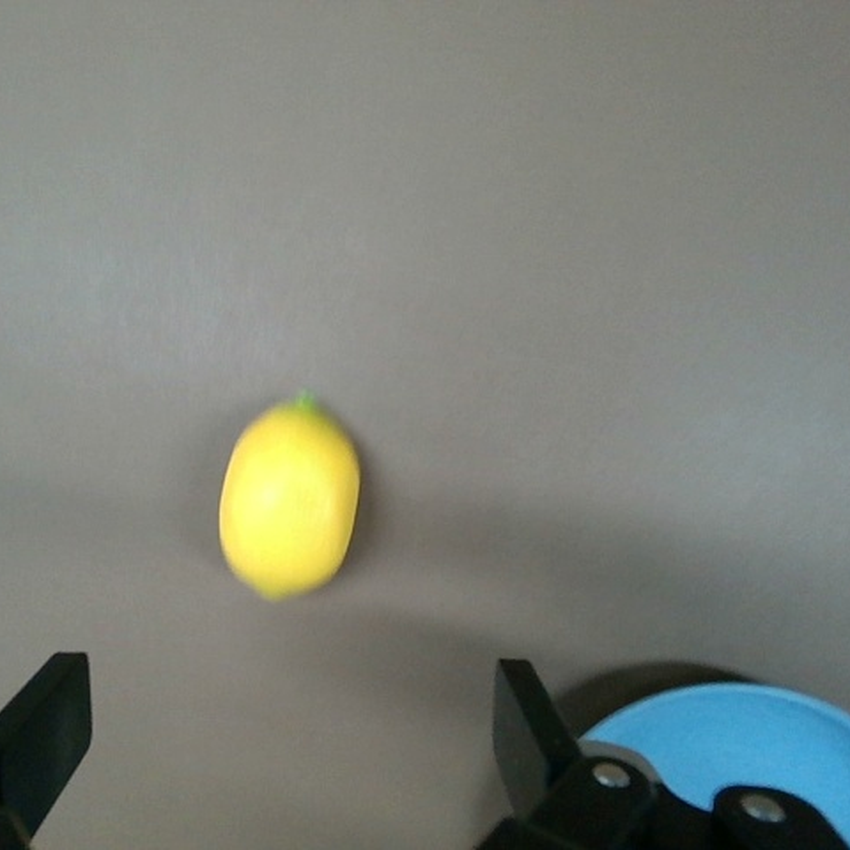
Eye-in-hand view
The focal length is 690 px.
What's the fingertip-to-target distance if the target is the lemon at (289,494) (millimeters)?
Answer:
Around 132 millimeters to the lemon at (289,494).
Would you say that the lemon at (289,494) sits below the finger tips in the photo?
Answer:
No.
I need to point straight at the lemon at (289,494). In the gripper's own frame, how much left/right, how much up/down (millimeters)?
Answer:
The alignment correction needed for the lemon at (289,494) in the end effector's frame is 10 millimeters to the left and 25 millimeters up.
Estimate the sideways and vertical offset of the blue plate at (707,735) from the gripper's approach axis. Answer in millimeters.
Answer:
You'd move 193 millimeters to the right and 102 millimeters down.
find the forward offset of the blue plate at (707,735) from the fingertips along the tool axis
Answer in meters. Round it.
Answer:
Approximately 0.16 meters.
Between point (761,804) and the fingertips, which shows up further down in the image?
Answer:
Point (761,804) is further down in the image.
